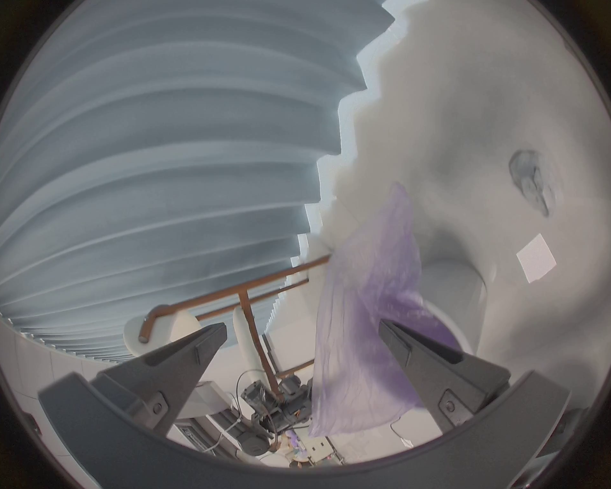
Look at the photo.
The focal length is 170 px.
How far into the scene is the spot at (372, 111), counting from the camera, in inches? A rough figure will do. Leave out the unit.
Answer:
15
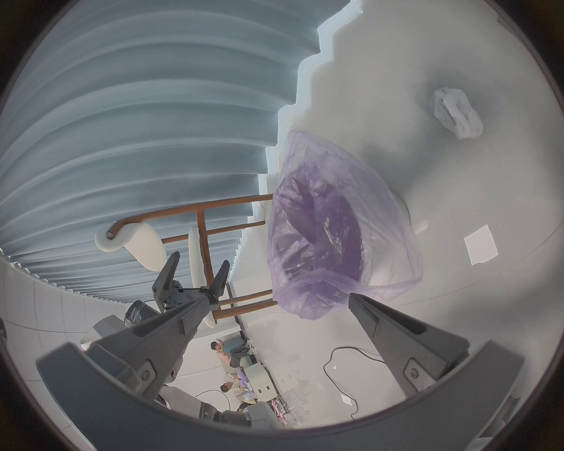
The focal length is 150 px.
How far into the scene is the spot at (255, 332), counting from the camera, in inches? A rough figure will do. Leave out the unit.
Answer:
78
